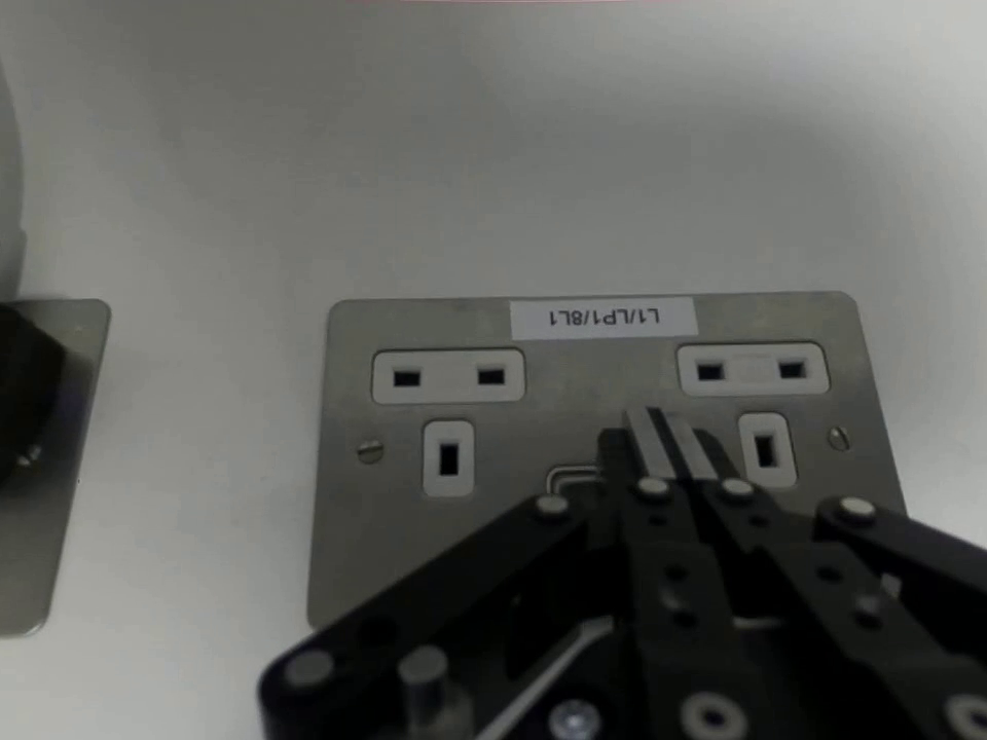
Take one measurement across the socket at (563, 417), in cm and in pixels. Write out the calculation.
Real size ~ 14.9 cm
Opposite edges: (318, 466), (869, 358)
Size in pixels = sqrt((869 - 318)**2 + (466 - 358)**2) = 561 px
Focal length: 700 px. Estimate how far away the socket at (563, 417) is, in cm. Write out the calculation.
Distance from the camera = focal length * real size / size in pixels = 700 * 14.9 / 561 = 18.6 cm
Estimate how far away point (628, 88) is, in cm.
22.5
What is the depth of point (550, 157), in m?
0.214
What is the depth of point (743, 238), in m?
0.205
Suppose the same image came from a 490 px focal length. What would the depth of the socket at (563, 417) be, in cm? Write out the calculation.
Distance from the camera = focal length * real size / size in pixels = 490 * 14.9 / 561 = 13.0 cm
